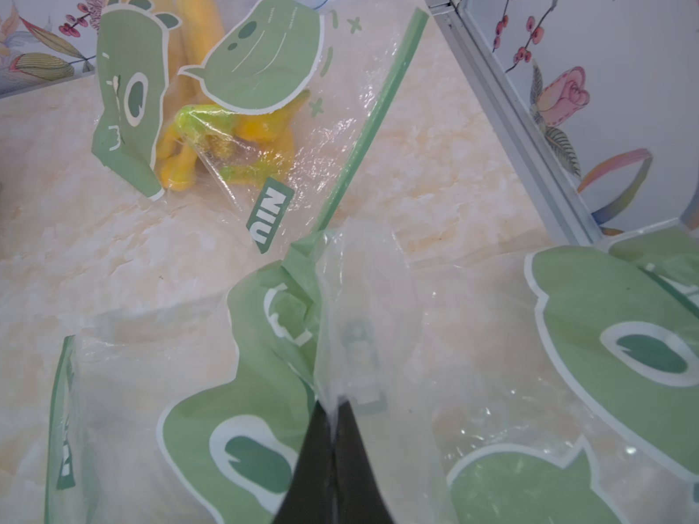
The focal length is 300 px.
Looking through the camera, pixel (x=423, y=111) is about 34.2 centimeters away.
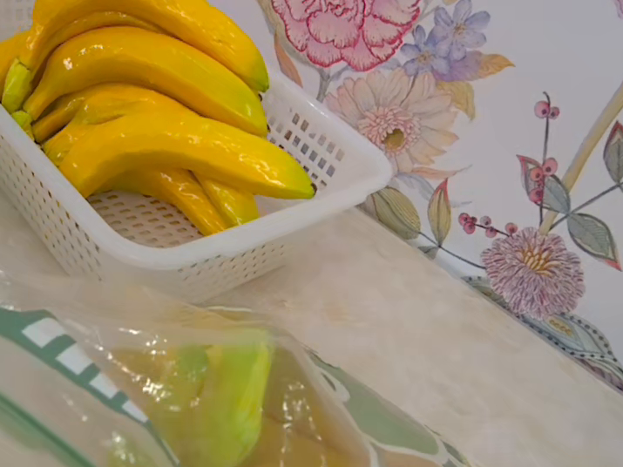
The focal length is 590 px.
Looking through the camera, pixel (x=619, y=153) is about 53.7 centimeters away.
